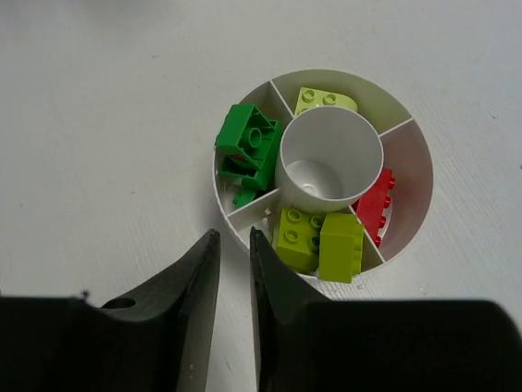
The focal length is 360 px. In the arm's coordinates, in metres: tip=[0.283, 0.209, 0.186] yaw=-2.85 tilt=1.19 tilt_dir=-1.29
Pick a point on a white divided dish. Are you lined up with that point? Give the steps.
White divided dish: at (407, 123)
Where the gripper would land if lowered vertically: (238, 276)
Offset right in the picture ≈ 0.117 m
Offset up in the picture ≈ 0.097 m
Picture right, in the arm's axes = (cos(yaw), sin(yaw)) = (cos(-2.85), sin(-2.85)) = (-0.958, -0.287)
Picture up, in the arm's axes = (-sin(yaw), cos(yaw)) = (0.287, -0.958)
Move = offset right × picture right + offset up × picture up = 0.117 × (-0.958, -0.287) + 0.097 × (0.287, -0.958) = (-0.084, -0.127) m
Target = tip + move = (0.283, 0.209) + (-0.084, -0.127) = (0.199, 0.082) m
Length of the move = √((-0.084)² + (-0.127)²) = 0.152 m
Lined up (within 0.02 m)? 0.152 ≥ 0.02, so no
